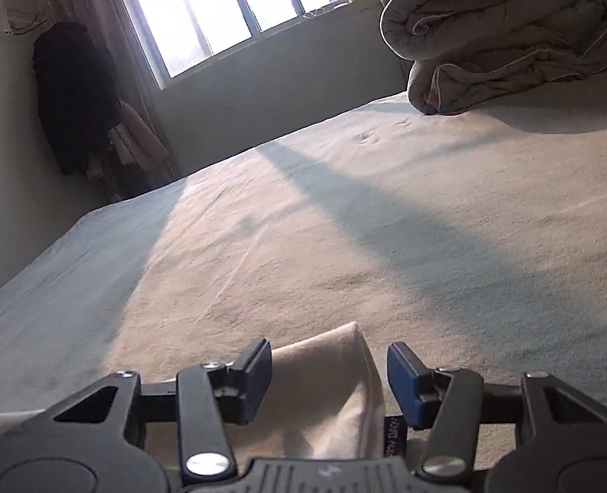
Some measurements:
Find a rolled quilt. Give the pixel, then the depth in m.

column 514, row 33, 0.581 m

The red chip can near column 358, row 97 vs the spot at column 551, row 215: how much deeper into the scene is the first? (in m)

This photo doesn't show any red chip can.

